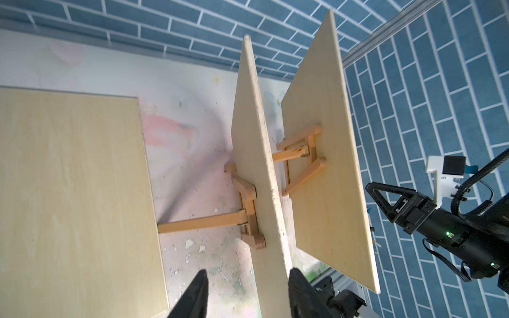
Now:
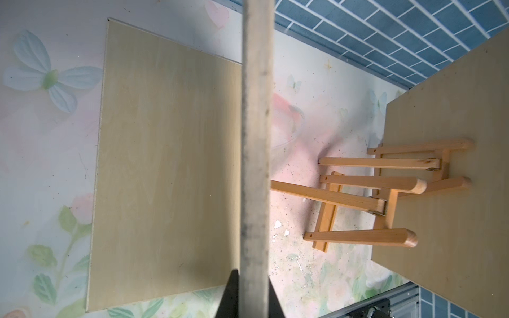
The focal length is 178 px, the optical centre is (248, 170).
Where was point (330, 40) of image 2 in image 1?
[213, 55]
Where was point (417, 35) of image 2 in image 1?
[284, 40]
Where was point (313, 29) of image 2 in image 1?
[190, 49]
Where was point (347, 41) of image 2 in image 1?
[228, 54]
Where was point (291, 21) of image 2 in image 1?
[164, 45]
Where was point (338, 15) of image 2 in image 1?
[203, 34]
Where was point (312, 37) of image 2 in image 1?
[195, 56]
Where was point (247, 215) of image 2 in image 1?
moved
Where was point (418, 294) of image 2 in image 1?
hidden
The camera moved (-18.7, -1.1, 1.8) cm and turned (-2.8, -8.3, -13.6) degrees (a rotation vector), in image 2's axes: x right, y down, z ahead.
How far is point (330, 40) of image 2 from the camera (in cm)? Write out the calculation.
In image 1: (213, 55)
Lens distortion: small, but non-square pixels can throw off triangulation
Depth ≈ 51.2 cm
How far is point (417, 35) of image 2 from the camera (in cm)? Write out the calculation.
In image 1: (284, 40)
Lens distortion: small, but non-square pixels can throw off triangulation
Depth ≈ 48.7 cm
